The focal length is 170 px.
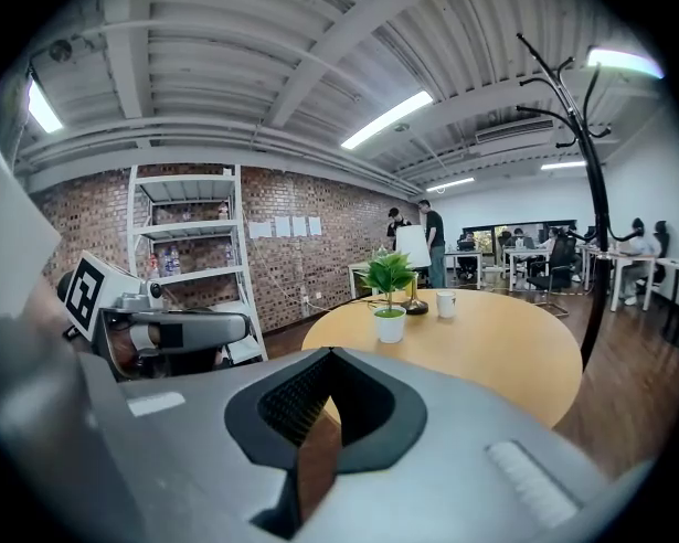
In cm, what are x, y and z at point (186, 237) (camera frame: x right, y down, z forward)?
(-176.7, -38.0, 149.0)

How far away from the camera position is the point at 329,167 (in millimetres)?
2834

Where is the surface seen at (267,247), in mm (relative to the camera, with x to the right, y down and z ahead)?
(-987, -325, 2179)

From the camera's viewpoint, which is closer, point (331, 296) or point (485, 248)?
point (331, 296)

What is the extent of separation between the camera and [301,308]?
8.330ft

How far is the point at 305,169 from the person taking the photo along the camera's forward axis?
2508mm

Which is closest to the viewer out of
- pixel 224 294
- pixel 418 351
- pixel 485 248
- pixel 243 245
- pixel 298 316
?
pixel 418 351

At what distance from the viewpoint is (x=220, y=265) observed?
179.4cm

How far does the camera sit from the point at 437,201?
189.09 inches

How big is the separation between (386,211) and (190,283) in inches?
164.65

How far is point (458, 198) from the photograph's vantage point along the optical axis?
170.56 inches

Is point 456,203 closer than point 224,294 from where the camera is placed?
No

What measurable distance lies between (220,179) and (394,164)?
377.0 centimetres

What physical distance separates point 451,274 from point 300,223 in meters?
4.48

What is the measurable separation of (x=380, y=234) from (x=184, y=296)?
12.400 feet

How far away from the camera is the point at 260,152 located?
78.51 inches

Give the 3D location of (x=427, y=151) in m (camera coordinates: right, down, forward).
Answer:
(1.930, -2.558, 2.921)

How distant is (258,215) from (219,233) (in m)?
0.58

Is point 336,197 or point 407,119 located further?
point 336,197

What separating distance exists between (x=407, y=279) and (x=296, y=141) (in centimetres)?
233.6

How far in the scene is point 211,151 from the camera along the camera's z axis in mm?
1558

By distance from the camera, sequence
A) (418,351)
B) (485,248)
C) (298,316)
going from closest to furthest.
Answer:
(418,351) < (298,316) < (485,248)

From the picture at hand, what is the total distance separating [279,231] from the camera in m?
2.29
